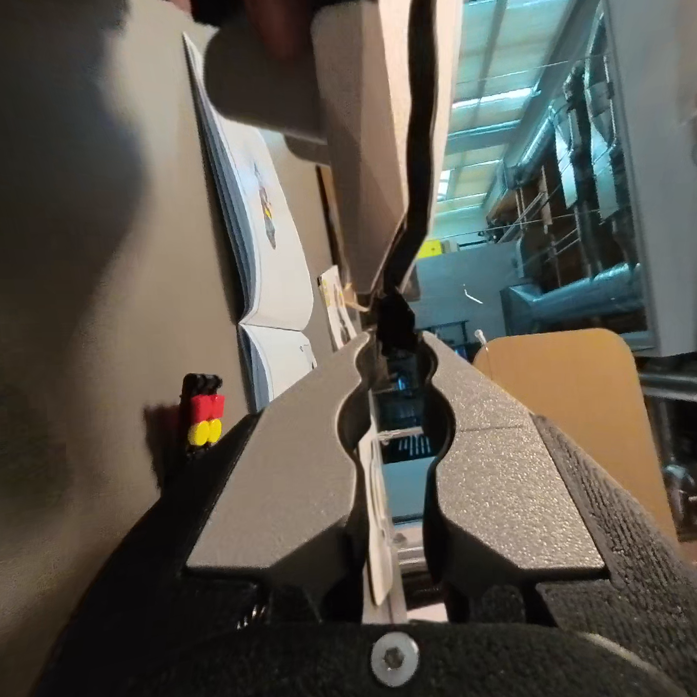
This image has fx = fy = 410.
Please identify which of the surface at 15,542 and the surface at 22,68 is nearest the camera. -> The surface at 15,542.
Given the surface at 53,212 and the surface at 303,331, return the one closer to the camera. -> The surface at 53,212.
Roughly how far is the surface at 328,9 from the surface at 22,68 in the actual scene? -> About 2.9 inches.
Compared to the surface at 537,478, how much farther from the lens is the surface at 233,371? -> About 4.5 inches.
If I'm looking through this camera, how far away is the surface at 328,9? -> About 3.7 inches.
